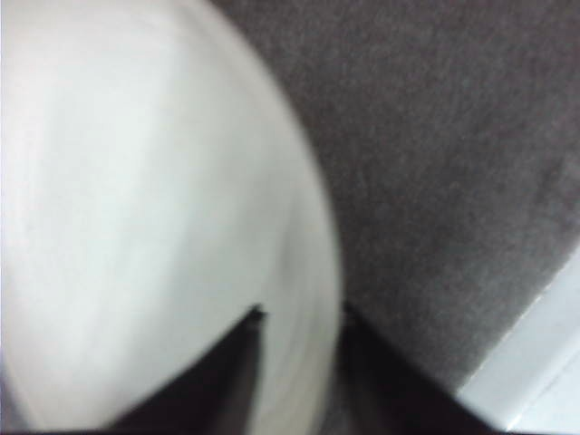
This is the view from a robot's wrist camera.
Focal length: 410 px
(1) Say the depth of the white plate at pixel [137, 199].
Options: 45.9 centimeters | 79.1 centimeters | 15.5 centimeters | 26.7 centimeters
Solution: 15.5 centimeters
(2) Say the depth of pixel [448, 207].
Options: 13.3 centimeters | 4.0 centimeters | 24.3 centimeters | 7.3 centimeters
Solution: 13.3 centimeters
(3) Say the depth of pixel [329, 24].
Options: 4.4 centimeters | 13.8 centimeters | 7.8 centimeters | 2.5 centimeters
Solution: 13.8 centimeters
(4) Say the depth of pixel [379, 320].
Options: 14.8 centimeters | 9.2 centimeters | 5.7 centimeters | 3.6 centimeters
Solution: 14.8 centimeters
